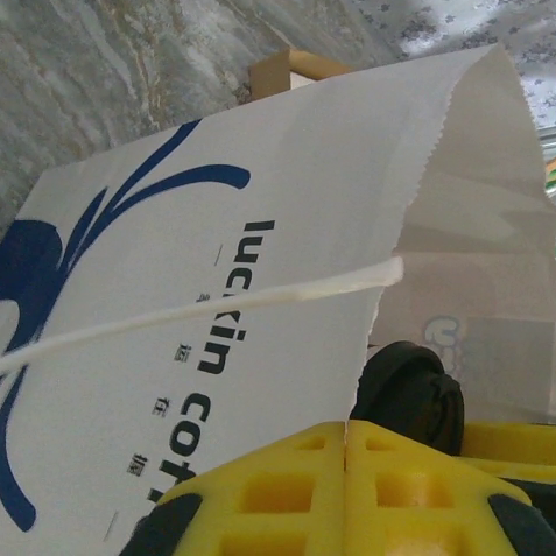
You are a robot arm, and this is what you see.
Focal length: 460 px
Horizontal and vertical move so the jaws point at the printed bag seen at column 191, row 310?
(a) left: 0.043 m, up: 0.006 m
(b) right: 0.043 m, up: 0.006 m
(a)
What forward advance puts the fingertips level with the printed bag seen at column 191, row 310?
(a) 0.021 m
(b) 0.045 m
(b)
